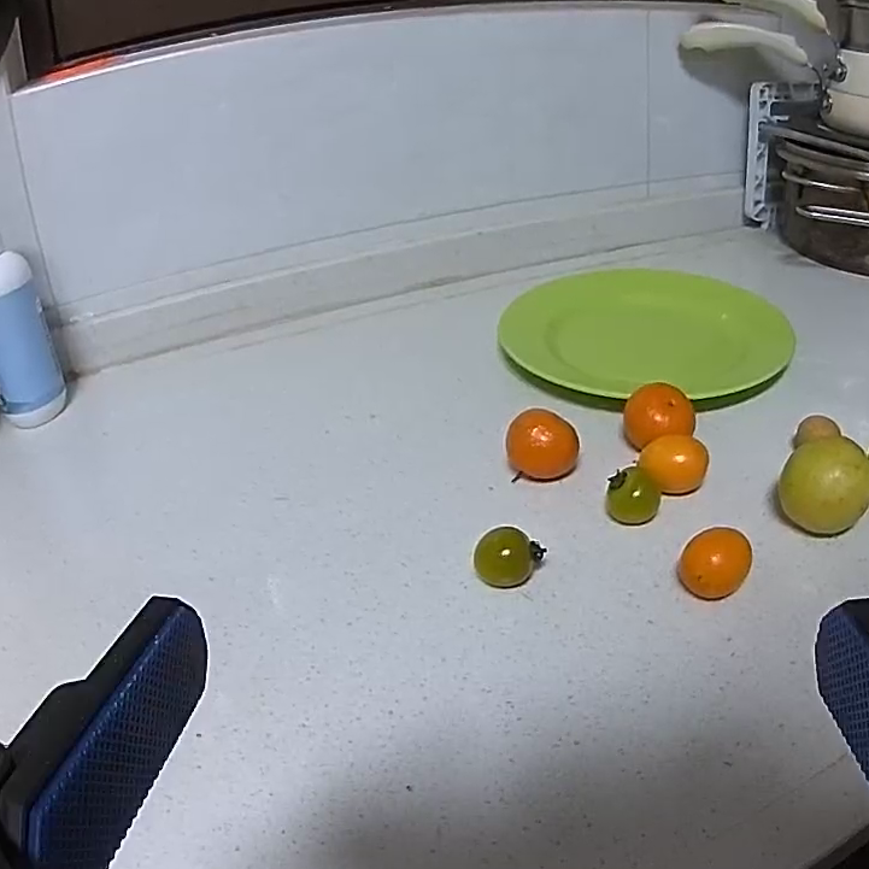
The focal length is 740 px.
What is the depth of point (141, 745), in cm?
8.1
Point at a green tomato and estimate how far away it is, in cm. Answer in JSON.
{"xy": [509, 556], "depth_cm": 33.3}
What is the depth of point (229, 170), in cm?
56.4
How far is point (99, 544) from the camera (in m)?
0.373
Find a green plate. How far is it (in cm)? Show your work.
Position in the image: (596, 333)
Opposite edges: (498, 328), (794, 341)
Size in the image = sqrt((794 - 498)^2 + (341 - 328)^2) = 296 px
True size ≈ 21.9 cm
Depth = focal length * true size / size in the image = 740 * 21.9 / 296 = 54.7 cm
